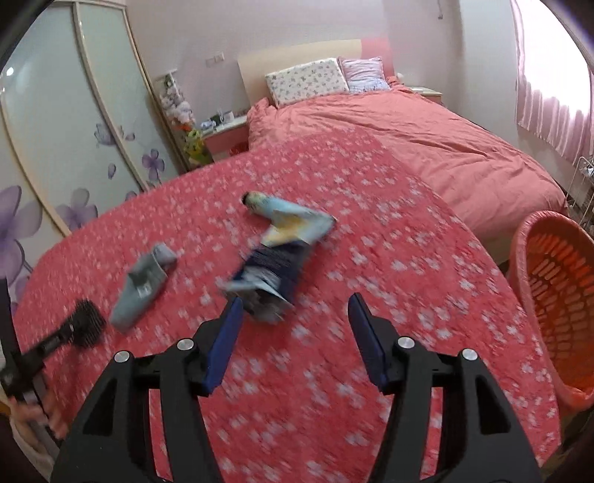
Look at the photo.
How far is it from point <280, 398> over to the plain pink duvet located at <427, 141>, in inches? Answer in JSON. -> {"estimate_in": 43.2}
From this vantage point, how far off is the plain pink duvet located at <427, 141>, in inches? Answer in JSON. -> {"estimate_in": 33.4}
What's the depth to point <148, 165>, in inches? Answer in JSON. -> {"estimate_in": 57.5}
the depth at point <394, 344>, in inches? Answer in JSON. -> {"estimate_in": 2.8}
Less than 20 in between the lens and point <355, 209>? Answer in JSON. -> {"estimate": true}
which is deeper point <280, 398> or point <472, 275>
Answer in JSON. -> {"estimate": "point <472, 275>"}
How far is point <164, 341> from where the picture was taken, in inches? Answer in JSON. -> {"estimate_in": 6.7}
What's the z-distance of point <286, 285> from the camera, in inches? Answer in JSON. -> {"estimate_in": 6.4}
